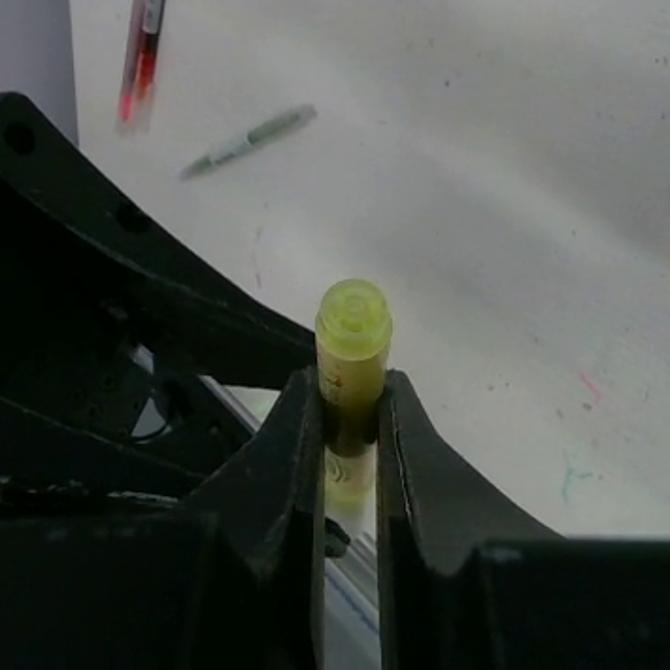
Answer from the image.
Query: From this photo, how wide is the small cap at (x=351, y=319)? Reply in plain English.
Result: The small cap at (x=351, y=319) is approximately 1.1 cm in width.
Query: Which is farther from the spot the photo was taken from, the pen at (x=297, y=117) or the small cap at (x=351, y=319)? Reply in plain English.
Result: Between the small cap at (x=351, y=319) and the pen at (x=297, y=117), the one that lies farther from the camera is the pen.
